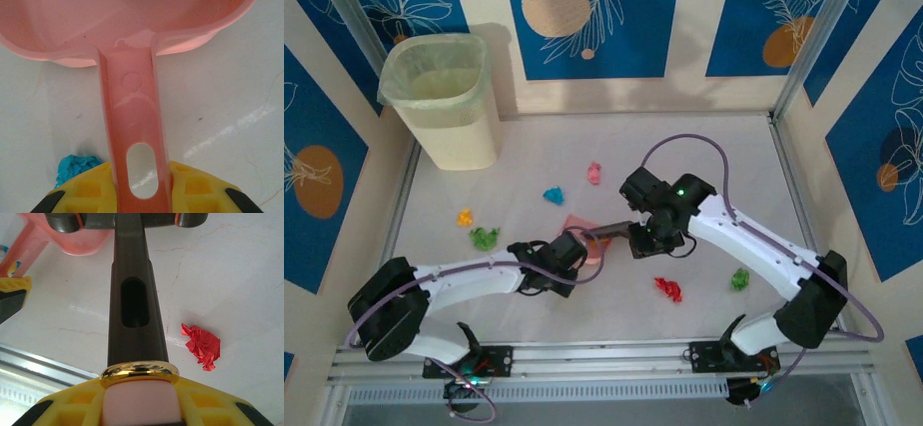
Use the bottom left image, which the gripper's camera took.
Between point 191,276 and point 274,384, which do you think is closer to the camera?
point 191,276

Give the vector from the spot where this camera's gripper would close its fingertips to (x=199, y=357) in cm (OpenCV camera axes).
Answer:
(7.7, 1.6, 13.8)

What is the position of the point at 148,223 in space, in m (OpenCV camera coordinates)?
(0.005, -0.073, 0.131)

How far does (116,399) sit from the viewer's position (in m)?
0.057

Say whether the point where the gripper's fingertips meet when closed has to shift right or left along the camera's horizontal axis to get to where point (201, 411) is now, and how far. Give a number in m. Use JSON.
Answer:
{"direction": "right", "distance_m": 0.019}

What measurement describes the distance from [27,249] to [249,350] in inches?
12.56

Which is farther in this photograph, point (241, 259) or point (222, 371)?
point (222, 371)

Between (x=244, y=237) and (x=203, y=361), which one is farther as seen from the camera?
(x=203, y=361)

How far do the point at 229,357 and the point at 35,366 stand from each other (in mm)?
330

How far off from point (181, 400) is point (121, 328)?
36 mm

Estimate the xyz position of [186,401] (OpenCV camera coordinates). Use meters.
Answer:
(0.017, 0.030, 0.064)

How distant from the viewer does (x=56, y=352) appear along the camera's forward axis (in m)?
0.297

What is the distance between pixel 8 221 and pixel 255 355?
39.0 cm

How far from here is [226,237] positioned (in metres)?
0.205

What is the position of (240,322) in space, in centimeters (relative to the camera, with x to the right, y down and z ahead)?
(13.5, 0.4, 23.4)

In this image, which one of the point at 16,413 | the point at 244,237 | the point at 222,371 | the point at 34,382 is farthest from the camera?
the point at 16,413

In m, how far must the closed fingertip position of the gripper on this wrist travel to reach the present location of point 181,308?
0.163

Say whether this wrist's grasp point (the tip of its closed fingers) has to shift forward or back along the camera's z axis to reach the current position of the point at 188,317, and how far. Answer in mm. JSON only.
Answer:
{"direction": "forward", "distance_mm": 149}

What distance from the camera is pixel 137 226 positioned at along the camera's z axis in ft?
0.361

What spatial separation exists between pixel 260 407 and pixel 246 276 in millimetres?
209

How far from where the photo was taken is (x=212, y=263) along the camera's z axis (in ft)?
0.710

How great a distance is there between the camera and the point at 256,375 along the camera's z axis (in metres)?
0.255

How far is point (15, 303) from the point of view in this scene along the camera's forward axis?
0.194 meters

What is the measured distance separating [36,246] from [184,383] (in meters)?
0.228

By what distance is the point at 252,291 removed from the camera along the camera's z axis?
0.720 ft

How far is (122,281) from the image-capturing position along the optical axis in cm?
8.4

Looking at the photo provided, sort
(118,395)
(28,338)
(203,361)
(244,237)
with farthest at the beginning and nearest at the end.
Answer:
(28,338)
(203,361)
(244,237)
(118,395)
